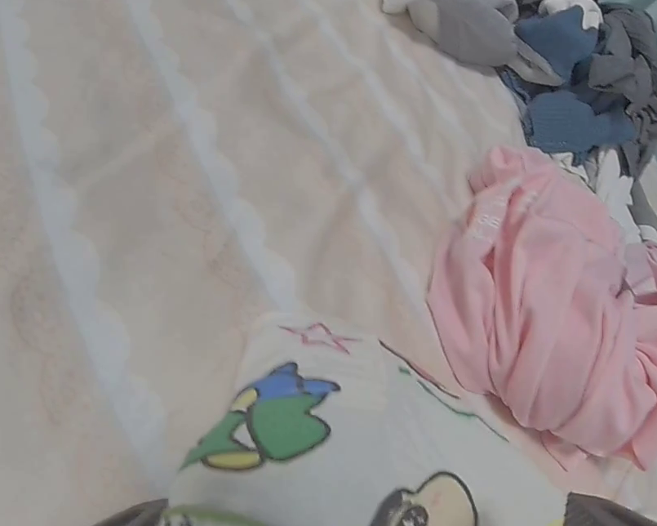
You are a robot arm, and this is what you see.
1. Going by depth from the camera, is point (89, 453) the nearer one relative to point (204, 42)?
Yes.
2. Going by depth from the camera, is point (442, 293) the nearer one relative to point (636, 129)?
Yes.
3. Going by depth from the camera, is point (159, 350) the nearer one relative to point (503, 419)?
Yes.
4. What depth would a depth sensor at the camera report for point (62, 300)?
14.0cm.
